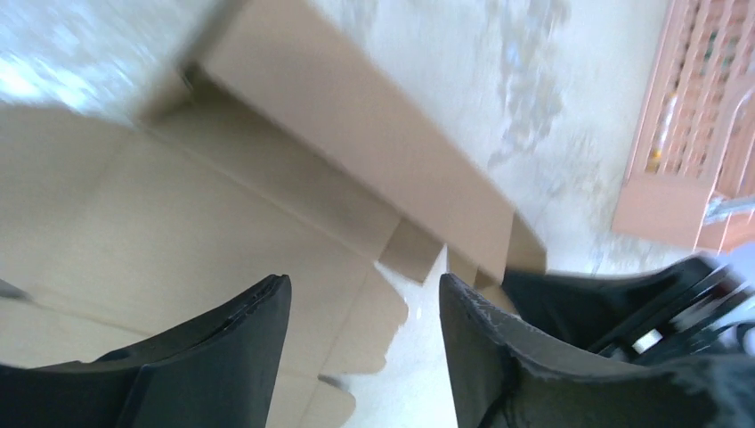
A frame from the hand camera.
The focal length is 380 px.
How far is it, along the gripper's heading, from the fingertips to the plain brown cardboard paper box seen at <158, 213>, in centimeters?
Around 5.9 cm to go.
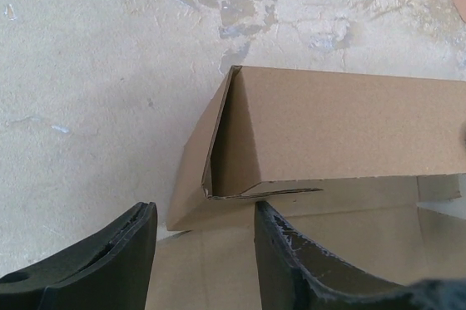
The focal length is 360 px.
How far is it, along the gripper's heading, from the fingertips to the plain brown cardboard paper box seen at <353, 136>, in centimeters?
Around 1.7 cm to go.
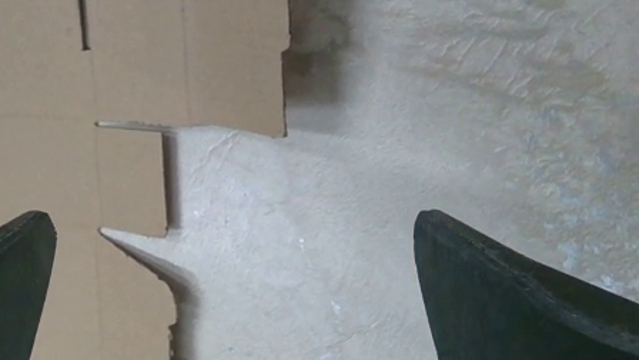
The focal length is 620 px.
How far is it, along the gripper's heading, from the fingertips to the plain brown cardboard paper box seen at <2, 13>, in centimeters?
Around 14.9 cm to go.
